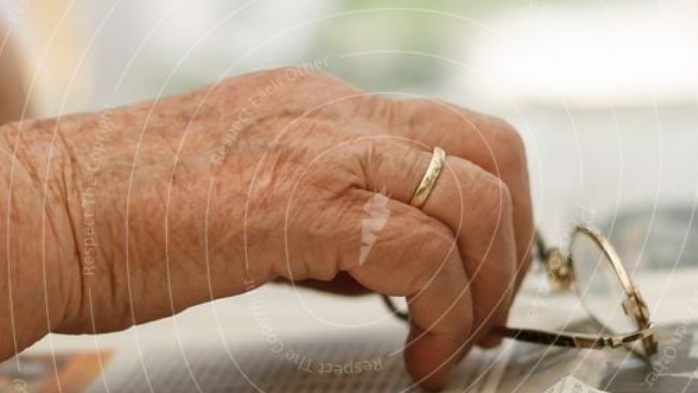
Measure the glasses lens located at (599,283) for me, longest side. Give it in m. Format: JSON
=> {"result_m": 0.050}
